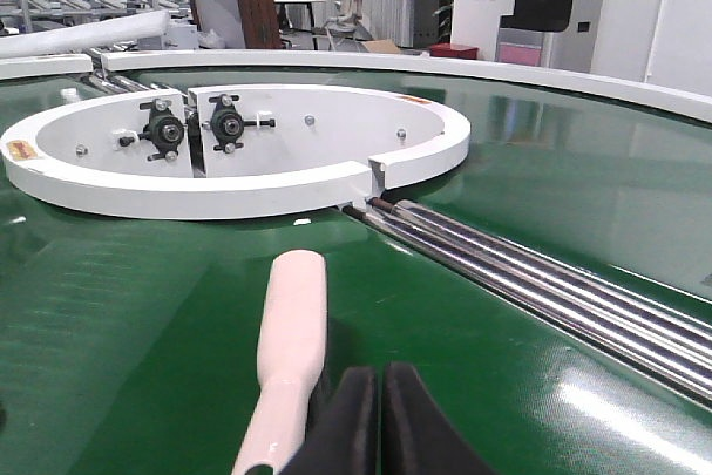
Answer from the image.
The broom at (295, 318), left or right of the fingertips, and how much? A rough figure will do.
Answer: 4 centimeters to the left or so.
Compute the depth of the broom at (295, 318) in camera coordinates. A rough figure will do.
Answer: Close to 34 centimeters.
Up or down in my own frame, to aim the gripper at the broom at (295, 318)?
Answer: Move the gripper down.
